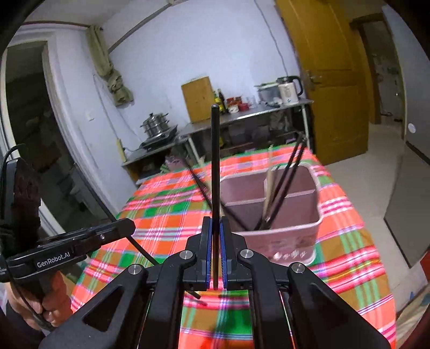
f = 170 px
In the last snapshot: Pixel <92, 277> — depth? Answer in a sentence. It's about 32 cm away.
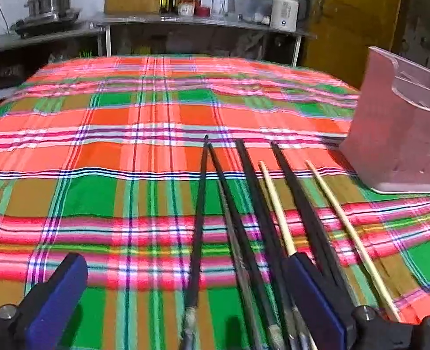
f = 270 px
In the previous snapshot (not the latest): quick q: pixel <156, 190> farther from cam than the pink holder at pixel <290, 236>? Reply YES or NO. YES.
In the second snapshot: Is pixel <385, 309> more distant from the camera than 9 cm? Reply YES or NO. YES.
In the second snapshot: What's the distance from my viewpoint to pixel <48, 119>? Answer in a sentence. I'd estimate 29 cm.
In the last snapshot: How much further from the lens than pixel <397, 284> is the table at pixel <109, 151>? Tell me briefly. 8 cm.
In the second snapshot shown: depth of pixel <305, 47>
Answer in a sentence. That's 146 cm.
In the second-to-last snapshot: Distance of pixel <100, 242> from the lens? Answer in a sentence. Its depth is about 11 cm.
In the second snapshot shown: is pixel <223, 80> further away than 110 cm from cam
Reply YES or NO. NO.
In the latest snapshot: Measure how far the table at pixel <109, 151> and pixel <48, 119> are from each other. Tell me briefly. Close to 12 cm.
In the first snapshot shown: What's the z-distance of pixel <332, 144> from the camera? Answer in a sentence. It's about 133 cm away.
